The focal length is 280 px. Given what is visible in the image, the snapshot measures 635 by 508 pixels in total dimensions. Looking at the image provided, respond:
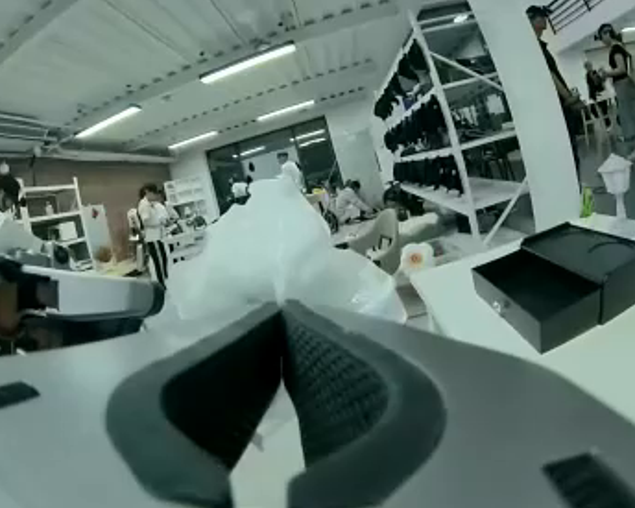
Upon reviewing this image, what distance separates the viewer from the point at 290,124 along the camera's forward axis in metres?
4.189

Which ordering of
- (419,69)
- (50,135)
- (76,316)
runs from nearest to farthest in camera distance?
(76,316), (419,69), (50,135)

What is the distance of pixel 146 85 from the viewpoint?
2.785m

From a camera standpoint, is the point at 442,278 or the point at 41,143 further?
the point at 41,143

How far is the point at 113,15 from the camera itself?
135.7cm

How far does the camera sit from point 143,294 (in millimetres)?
171

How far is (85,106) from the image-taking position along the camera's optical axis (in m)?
2.668

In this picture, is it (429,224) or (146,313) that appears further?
(429,224)

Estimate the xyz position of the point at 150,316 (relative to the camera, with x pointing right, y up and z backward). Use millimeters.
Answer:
(-112, -49, -179)

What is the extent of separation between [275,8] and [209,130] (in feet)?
7.746

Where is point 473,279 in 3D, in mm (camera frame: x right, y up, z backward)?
(329, -67, -582)

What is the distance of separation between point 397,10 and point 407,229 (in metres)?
2.552

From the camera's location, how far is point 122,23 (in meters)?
1.492

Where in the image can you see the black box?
(565, 279)

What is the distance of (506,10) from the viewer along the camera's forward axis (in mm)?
1147

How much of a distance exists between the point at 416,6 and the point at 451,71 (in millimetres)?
1421

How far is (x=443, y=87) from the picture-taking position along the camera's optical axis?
5.063ft

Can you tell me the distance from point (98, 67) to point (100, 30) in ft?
2.266
